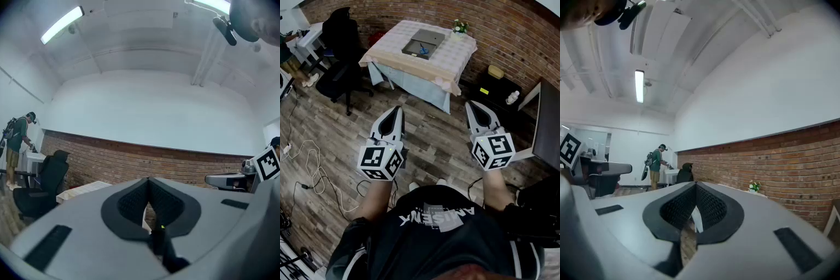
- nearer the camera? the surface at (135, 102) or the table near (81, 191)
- the table near (81, 191)
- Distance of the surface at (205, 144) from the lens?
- 1.03 m
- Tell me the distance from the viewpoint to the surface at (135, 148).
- 1.26 m
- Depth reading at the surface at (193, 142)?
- 1.05 m
